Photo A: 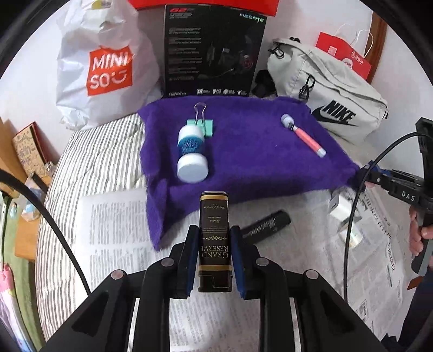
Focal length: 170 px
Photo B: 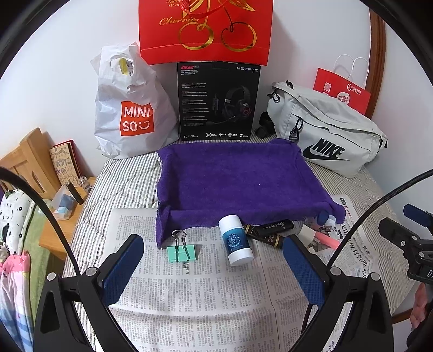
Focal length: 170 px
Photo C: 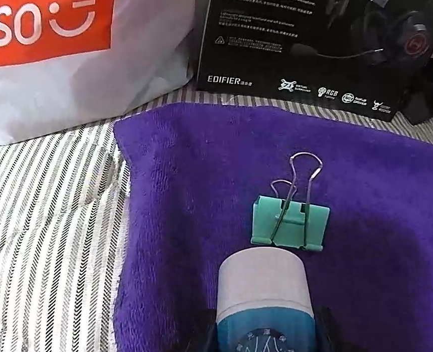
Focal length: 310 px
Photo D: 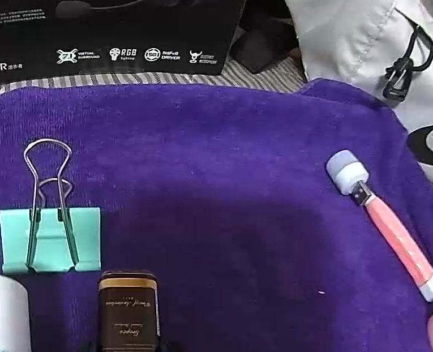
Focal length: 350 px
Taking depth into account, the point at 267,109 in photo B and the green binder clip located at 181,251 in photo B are 460 mm apart.
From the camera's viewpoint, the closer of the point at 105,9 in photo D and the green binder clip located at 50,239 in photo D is the green binder clip located at 50,239 in photo D.
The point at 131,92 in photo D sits 176 mm from the camera.
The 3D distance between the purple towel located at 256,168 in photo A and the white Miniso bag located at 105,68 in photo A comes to 295 mm.
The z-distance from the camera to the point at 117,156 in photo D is 178 mm.
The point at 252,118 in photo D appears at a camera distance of 214 mm.
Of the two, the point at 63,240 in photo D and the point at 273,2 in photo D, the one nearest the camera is the point at 63,240 in photo D.
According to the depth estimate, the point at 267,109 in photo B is 455 mm from the camera.
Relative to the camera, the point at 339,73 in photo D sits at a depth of 272 mm.
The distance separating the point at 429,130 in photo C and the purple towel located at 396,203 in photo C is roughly 179 mm.
